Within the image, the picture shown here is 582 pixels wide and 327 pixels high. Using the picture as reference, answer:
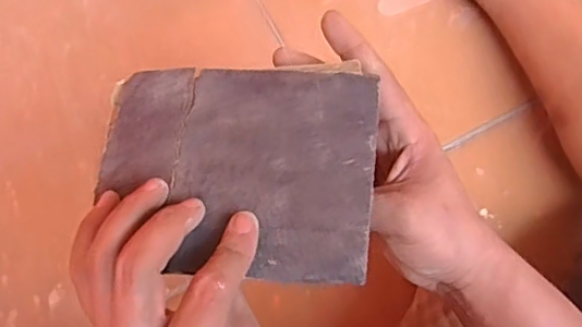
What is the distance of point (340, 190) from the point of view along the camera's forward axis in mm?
296

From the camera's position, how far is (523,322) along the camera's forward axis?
32.4cm

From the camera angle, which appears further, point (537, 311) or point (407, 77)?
point (407, 77)

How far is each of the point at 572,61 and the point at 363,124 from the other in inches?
12.49

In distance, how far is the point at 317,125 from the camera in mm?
310

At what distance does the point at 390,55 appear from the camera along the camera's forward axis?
63.5 cm

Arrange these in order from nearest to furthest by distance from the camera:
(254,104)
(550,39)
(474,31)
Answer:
1. (254,104)
2. (550,39)
3. (474,31)

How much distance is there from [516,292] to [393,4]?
38.9cm

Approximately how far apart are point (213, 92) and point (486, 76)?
0.379 metres

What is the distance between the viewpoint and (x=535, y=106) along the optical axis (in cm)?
59.9

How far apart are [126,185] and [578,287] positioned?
35.3 centimetres

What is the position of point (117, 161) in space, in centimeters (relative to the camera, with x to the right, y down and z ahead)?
(-9.0, -0.1, 32.0)

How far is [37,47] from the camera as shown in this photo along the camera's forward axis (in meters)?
0.615

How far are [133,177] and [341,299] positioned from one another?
295 mm

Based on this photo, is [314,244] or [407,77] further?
[407,77]

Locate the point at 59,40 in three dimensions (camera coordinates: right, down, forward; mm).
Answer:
(-231, -122, 617)

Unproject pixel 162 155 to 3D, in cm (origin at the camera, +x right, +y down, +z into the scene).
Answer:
(-6.6, -0.4, 31.6)

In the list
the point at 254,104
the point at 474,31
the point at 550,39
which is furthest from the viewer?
the point at 474,31

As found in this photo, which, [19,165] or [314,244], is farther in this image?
[19,165]

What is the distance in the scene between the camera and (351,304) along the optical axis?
21.53 inches

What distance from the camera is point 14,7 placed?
2.047 ft

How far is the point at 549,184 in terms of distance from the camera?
0.580 m

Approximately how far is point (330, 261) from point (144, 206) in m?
0.089
